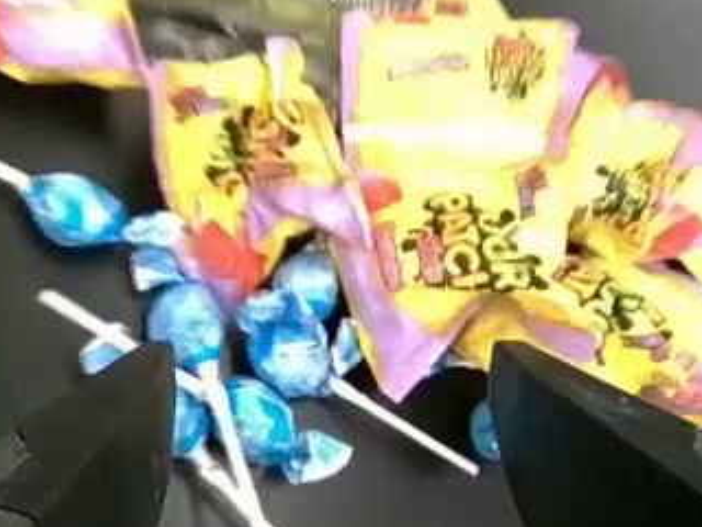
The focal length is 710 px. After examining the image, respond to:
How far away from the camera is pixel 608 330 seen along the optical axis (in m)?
0.22

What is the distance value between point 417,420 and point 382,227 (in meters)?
0.07

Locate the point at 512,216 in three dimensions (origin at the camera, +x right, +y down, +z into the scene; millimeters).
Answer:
(44, -13, 207)

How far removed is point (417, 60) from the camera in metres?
0.23

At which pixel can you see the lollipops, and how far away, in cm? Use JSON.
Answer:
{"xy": [189, 321], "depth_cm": 18.8}

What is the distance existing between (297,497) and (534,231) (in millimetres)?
101

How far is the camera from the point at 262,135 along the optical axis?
7.55 inches

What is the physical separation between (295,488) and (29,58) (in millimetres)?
140

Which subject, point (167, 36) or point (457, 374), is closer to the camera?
point (167, 36)

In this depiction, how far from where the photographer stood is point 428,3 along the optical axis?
236mm

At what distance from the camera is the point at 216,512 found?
191 millimetres

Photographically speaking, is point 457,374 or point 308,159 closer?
point 308,159

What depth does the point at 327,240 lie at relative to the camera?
0.718ft

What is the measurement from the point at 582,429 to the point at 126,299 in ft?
0.48

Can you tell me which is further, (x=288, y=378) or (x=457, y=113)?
(x=457, y=113)

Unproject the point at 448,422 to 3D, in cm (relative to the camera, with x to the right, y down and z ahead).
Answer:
(3.0, 5.1, 23.6)

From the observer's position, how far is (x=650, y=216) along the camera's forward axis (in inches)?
10.37

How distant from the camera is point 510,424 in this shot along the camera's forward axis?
10.1 cm
